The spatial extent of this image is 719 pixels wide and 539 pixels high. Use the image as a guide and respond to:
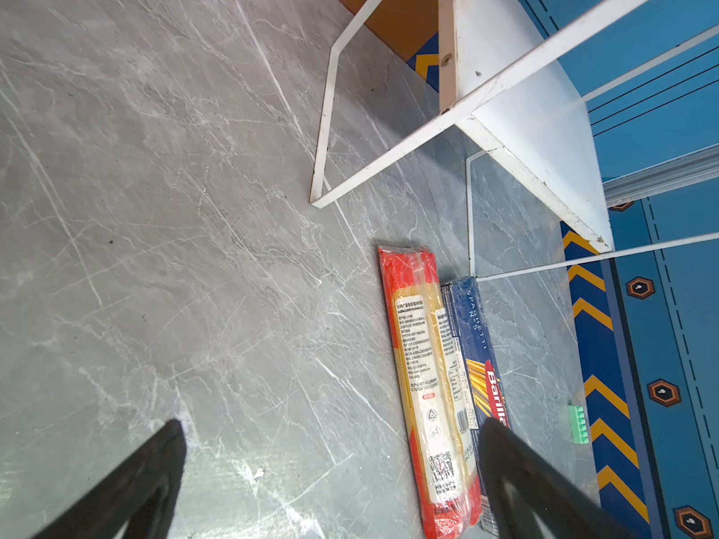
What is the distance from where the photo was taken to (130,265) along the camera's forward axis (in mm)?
192

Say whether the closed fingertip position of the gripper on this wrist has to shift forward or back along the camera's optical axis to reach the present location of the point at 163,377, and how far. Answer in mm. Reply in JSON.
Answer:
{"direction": "forward", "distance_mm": 100}

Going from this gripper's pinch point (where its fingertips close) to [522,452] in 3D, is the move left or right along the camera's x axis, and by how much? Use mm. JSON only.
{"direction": "right", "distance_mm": 51}

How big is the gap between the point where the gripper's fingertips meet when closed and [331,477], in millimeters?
207

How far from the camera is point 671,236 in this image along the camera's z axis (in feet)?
2.263

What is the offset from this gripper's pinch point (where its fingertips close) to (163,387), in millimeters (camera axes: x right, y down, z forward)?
(-123, 25, 100)

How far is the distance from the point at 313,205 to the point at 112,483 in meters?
0.255

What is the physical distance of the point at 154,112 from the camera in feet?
0.717

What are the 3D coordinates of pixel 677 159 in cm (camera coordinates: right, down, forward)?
(65.8, -21.5, 68.7)

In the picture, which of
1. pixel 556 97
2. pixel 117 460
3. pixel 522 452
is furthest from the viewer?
pixel 556 97

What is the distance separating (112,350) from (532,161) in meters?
0.320

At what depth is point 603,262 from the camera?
765 millimetres

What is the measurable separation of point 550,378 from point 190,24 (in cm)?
70.5

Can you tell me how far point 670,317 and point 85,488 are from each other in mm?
926

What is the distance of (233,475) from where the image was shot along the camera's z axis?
0.213m

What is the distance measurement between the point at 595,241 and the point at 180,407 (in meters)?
0.404

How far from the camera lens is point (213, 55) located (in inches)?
10.21

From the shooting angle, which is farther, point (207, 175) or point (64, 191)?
point (207, 175)

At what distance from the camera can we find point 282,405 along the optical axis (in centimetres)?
24.5

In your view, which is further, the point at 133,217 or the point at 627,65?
the point at 627,65

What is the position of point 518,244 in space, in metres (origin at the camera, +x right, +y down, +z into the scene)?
(0.301, -0.047, 0.607)

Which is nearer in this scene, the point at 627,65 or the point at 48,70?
the point at 48,70

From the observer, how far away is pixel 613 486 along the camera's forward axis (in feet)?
2.170

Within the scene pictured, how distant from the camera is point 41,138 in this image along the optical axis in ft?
0.566

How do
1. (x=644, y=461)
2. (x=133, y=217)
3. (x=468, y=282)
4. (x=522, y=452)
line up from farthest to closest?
(x=644, y=461)
(x=468, y=282)
(x=133, y=217)
(x=522, y=452)

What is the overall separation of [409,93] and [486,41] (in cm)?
24.9

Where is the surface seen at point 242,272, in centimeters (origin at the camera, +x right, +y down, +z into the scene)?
(-9.8, 0.2, 24.3)
